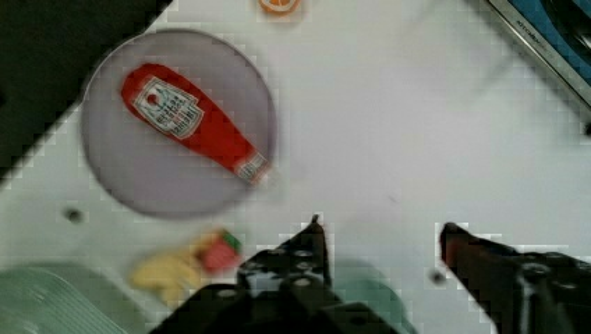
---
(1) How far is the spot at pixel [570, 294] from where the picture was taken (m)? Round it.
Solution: 0.10
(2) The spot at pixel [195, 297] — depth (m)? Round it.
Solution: 0.11
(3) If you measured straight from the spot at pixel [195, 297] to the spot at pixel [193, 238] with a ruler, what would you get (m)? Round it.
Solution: 0.45
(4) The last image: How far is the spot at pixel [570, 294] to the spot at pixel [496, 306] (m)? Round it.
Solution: 0.04
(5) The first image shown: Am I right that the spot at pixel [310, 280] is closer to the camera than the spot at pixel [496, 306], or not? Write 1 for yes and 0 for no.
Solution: 1
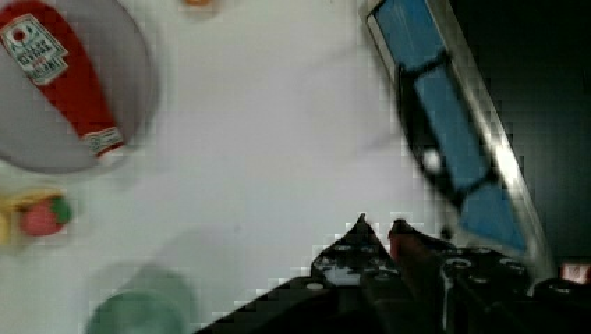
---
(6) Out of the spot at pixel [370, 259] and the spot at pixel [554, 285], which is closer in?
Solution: spot at pixel [554, 285]
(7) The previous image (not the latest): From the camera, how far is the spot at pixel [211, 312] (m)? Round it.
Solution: 0.10
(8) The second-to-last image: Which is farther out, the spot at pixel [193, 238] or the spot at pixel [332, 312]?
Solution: spot at pixel [193, 238]
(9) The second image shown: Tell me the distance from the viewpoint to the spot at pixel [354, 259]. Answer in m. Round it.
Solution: 0.13
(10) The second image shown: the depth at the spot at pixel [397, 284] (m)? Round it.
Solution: 0.11
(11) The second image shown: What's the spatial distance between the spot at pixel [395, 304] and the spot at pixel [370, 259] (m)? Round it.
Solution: 0.04
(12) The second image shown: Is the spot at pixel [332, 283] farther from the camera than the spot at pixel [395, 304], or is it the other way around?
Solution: spot at pixel [332, 283]
